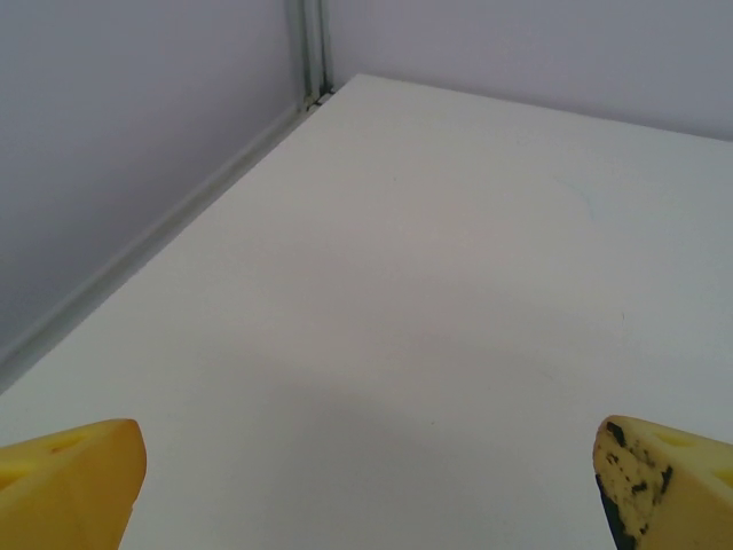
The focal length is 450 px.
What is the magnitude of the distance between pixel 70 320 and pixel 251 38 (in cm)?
29.7

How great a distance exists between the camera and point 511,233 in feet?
0.998

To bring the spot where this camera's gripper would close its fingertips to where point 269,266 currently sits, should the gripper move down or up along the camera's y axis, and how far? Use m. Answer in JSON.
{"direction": "up", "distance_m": 0.040}

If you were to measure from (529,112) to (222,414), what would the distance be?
37.2 cm

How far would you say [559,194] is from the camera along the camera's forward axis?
1.089 ft

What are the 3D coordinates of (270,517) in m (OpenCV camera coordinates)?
(-0.038, 0.102, 0.187)

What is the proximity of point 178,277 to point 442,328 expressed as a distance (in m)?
0.166

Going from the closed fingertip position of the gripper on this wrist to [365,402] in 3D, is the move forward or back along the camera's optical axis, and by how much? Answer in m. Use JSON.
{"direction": "forward", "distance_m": 0.129}

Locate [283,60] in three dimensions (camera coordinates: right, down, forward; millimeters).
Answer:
(-85, -230, 478)

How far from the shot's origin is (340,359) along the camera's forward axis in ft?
0.786

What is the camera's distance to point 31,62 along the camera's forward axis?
0.268 meters

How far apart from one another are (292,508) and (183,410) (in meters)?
0.074

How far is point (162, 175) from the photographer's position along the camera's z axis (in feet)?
1.236

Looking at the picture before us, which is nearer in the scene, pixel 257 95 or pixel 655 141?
pixel 655 141

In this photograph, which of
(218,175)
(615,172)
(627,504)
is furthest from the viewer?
(218,175)

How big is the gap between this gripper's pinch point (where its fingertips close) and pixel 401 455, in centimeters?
12.1

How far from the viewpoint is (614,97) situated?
1.361ft

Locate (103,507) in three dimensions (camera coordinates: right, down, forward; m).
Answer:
(-0.049, 0.044, 0.084)

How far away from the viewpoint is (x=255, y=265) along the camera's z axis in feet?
0.947

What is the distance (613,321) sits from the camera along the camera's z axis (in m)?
0.252

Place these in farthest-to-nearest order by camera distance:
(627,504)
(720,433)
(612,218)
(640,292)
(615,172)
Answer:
(615,172), (612,218), (640,292), (720,433), (627,504)

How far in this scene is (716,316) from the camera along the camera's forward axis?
0.829 feet

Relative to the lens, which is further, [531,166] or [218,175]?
[218,175]

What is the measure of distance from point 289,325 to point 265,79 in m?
0.313

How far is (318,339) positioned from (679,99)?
38.6 centimetres

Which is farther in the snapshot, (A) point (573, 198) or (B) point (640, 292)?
(A) point (573, 198)

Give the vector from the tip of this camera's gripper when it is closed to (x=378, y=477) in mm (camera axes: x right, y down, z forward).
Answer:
(5, 55, 105)
